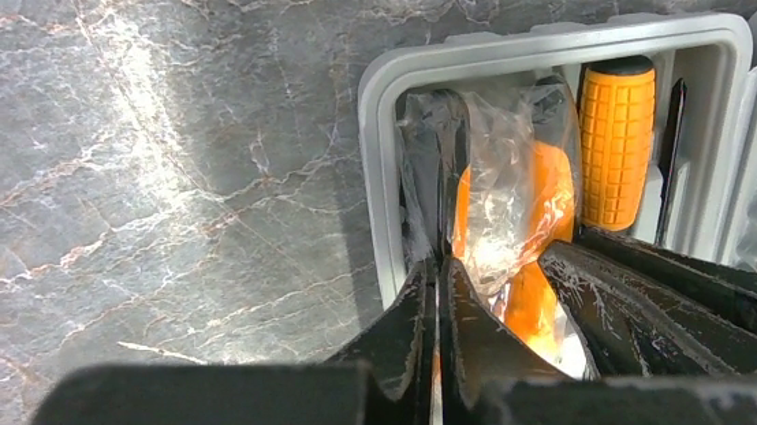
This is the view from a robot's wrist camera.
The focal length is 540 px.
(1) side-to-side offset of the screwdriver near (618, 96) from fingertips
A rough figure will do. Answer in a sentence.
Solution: The lateral offset of the screwdriver near (618, 96) from the gripper fingertips is 2 inches to the right.
